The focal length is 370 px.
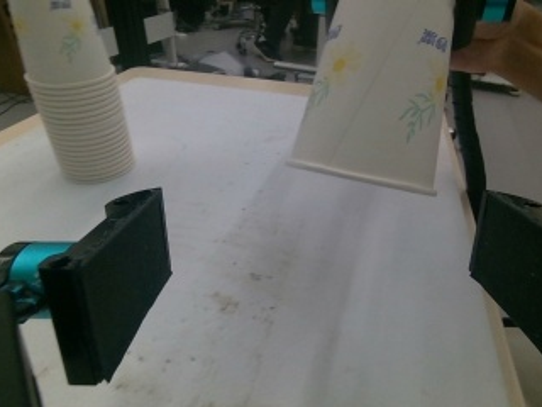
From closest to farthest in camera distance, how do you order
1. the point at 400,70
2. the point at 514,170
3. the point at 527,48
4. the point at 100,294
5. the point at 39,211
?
the point at 100,294
the point at 400,70
the point at 527,48
the point at 39,211
the point at 514,170

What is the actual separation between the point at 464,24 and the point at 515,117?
286.9cm

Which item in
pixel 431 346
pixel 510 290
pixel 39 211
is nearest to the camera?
pixel 510 290

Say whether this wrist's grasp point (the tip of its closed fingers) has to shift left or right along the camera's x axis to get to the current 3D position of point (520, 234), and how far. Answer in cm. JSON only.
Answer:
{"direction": "right", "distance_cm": 4.3}

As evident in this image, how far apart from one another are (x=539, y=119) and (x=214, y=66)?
221.3 cm

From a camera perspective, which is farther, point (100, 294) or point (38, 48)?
point (38, 48)

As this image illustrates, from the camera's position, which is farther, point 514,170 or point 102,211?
point 514,170

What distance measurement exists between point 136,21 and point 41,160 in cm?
108.6

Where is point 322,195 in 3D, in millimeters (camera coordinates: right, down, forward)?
(51, -8, 363)

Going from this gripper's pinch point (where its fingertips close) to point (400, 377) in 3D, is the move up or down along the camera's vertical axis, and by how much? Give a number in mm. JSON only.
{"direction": "down", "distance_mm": 94}

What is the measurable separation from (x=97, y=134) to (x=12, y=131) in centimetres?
19.2

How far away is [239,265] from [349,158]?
157 mm

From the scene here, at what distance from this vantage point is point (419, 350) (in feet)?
0.735

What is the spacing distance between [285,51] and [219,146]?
9.701ft

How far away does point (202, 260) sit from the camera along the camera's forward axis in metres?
0.286

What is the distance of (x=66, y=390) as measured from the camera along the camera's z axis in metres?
0.202

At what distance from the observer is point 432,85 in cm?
14.8

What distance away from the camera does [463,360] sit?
21.8 centimetres

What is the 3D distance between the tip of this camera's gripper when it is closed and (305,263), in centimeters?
17.7

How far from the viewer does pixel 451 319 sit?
243 mm

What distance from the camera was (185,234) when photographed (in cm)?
30.9

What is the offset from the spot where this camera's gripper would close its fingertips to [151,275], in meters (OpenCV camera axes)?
(-0.042, 0.009, -0.026)

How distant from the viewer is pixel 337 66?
15.8 cm

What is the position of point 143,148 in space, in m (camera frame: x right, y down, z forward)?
(-0.149, -0.064, 0.435)

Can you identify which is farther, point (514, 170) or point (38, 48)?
point (514, 170)

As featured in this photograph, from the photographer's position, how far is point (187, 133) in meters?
0.469

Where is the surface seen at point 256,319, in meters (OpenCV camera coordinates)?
(-0.009, 0.076, 0.242)
